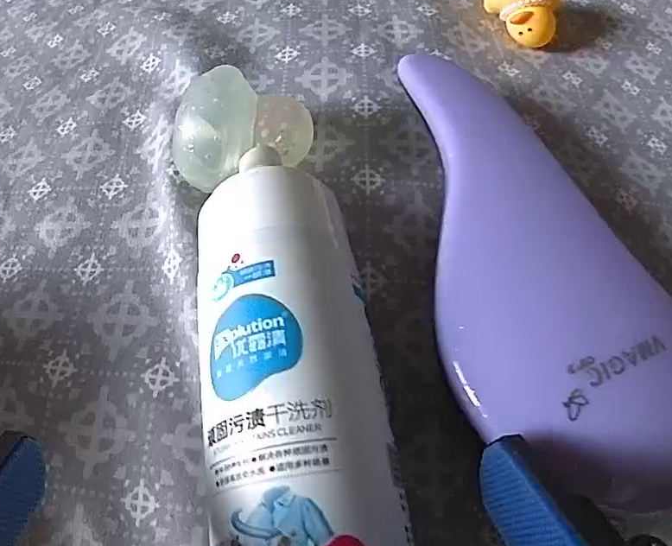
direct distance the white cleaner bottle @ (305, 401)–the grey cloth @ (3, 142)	8 in.
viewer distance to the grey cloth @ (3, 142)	8 in.
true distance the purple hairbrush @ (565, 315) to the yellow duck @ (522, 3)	7 in.
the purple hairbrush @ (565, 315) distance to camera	5 in.
